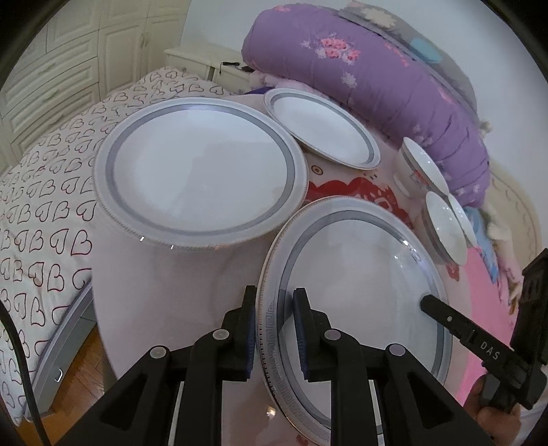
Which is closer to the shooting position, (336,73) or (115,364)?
(115,364)

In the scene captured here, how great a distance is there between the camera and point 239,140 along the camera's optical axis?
0.22 m

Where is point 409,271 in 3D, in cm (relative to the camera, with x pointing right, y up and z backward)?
(13.3, -3.4, -18.6)

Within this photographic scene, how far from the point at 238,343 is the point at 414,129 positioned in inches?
31.18

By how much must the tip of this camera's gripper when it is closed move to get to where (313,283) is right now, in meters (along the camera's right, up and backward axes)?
(0.028, 0.003, -0.016)

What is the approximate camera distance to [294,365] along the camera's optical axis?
111mm

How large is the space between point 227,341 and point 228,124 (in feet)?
0.71

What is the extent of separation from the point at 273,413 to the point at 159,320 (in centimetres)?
10.6

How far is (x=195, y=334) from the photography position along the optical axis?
0.448 feet

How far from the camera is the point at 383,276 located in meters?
0.18

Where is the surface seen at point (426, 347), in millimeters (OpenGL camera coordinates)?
(144, -103, -153)

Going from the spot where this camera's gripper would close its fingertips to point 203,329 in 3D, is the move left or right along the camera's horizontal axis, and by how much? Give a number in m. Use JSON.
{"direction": "left", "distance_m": 0.048}

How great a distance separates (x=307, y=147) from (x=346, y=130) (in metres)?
0.16

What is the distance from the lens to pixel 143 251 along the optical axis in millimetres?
149

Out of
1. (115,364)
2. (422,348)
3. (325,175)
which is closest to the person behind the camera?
(115,364)

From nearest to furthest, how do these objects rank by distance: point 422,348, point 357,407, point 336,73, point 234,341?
point 357,407 < point 234,341 < point 422,348 < point 336,73

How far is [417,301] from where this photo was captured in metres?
0.18

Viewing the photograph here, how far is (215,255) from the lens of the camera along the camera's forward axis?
169mm

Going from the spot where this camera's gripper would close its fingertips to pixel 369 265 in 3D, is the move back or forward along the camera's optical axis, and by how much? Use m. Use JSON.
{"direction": "forward", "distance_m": 0.047}

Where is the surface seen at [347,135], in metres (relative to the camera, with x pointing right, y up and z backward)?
(0.134, 0.181, -0.355)

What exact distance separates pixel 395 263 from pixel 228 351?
177 mm

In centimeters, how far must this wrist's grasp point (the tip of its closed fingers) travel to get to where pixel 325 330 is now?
5.1

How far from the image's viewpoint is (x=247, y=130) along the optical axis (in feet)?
0.72

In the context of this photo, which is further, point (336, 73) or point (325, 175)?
point (336, 73)

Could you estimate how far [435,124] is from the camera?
0.51 meters

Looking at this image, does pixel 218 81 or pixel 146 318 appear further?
pixel 218 81

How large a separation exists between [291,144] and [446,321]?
240 millimetres
